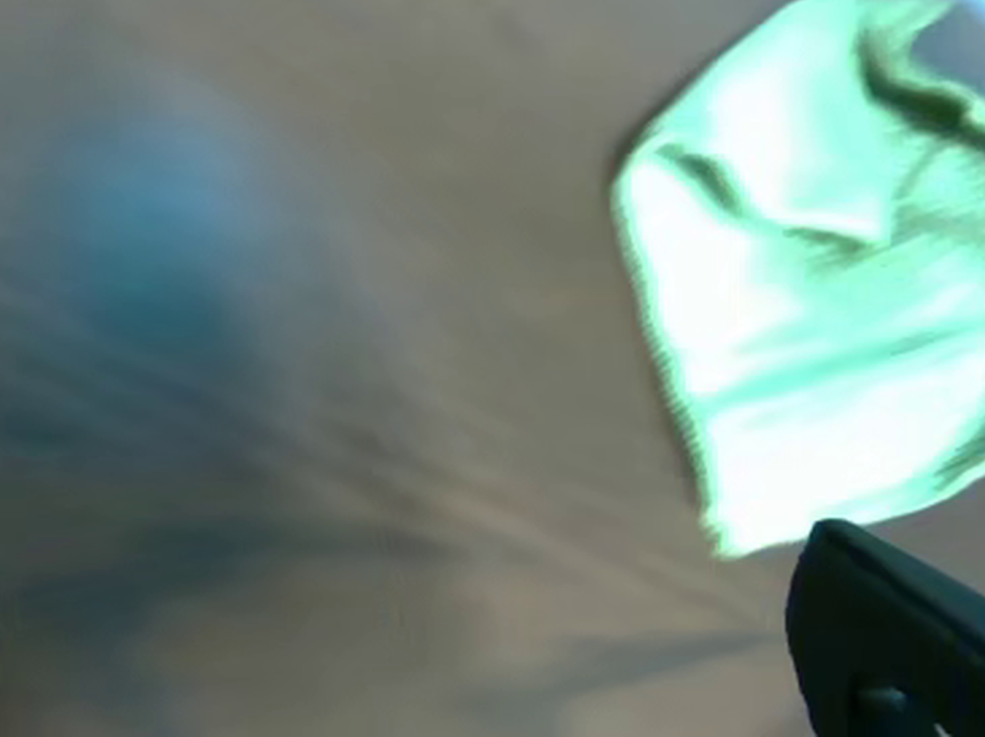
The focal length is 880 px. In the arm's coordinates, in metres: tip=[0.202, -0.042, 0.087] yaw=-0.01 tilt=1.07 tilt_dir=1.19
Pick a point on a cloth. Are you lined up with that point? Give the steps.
Cloth: pixel (848, 206)
Spot straight below the gripper: (79, 632)
Error right in the picture ≈ 0.304 m
Error up in the picture ≈ 0.191 m
Picture right, in the arm's axes = (cos(yaw), sin(yaw)) = (cos(-0.01), sin(-0.01)) = (1.000, -0.010)
Picture up, in the arm's axes = (-sin(yaw), cos(yaw)) = (0.010, 1.000)
Move = error right × picture right + error up × picture up = 0.304 × (1.000, -0.010) + 0.191 × (0.010, 1.000) = (0.306, 0.188) m
Target = tip + move = (0.202, -0.042) + (0.306, 0.188) = (0.508, 0.146) m
Length of the move = √(0.306² + 0.188²) = 0.359 m
Lined up (within 0.02 m)? 0.359 ≥ 0.02, so no
